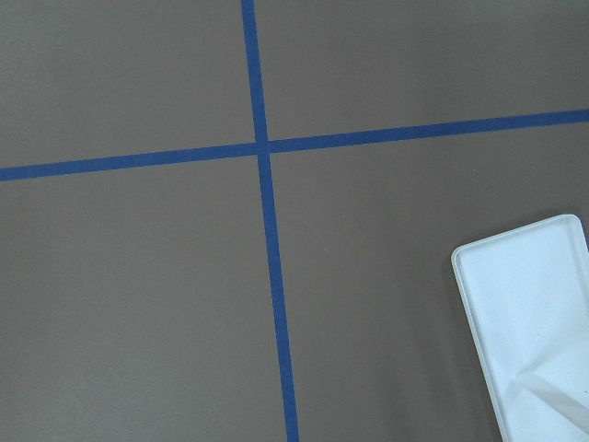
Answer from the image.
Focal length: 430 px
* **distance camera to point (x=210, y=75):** 33.6 cm.
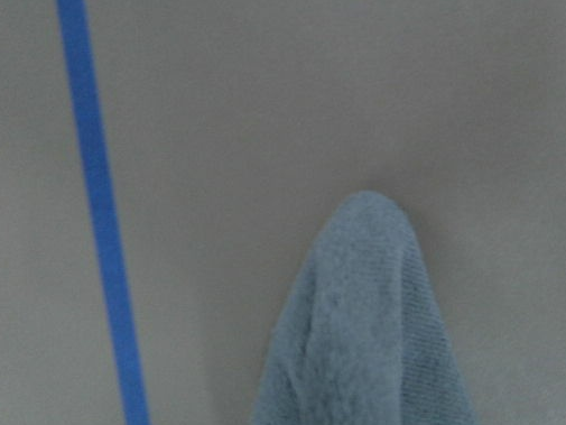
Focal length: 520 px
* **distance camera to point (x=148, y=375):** 20.3 cm.
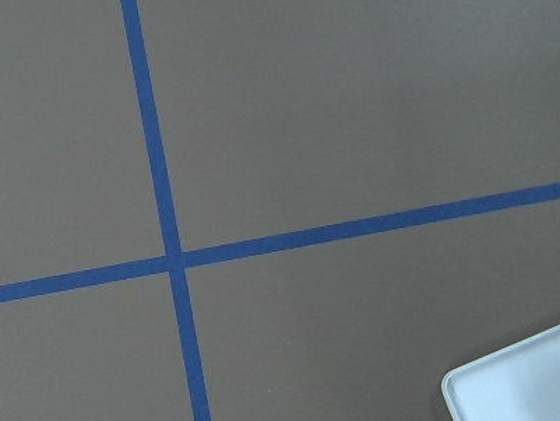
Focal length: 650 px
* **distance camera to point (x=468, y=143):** 42.3 cm.
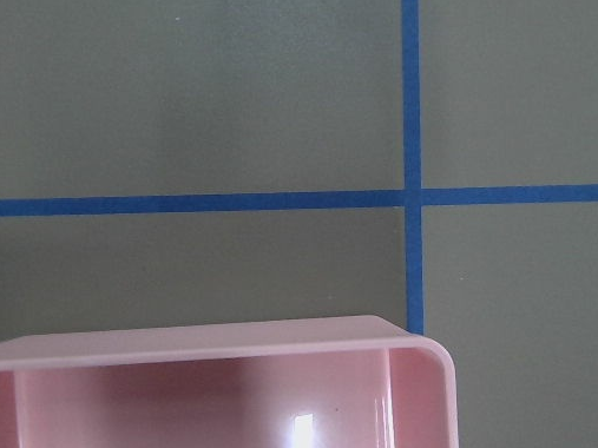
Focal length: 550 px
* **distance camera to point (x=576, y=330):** 32.4 cm.
